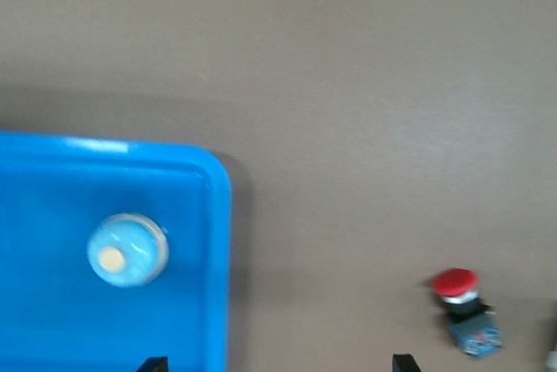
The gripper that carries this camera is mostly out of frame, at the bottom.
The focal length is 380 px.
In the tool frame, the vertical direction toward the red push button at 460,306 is down.
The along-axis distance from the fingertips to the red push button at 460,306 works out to 168 millimeters.
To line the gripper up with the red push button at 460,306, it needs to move 150 millimeters right.
